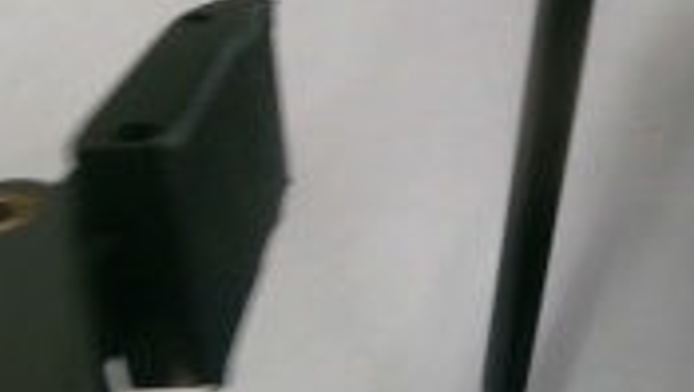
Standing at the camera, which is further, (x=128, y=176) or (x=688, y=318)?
(x=688, y=318)

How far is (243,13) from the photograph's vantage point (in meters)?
0.11

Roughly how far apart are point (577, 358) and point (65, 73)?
5.42 inches

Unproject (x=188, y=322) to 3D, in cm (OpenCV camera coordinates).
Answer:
(-1.5, 1.2, 8.8)

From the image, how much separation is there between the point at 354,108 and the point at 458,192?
0.03 metres

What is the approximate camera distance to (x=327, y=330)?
0.19 meters

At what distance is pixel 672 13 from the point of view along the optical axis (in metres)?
0.26

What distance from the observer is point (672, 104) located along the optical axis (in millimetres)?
236

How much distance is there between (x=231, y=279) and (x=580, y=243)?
130 mm

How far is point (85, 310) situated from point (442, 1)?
7.49 inches

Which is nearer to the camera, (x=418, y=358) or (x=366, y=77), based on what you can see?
(x=418, y=358)

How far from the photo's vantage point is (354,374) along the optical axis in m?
0.18

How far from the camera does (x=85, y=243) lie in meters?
0.08

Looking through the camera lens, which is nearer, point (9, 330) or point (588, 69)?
point (9, 330)

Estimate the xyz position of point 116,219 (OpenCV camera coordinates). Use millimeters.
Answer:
(-21, 2, 85)

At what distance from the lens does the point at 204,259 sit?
0.09 metres

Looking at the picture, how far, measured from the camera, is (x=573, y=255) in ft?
0.67
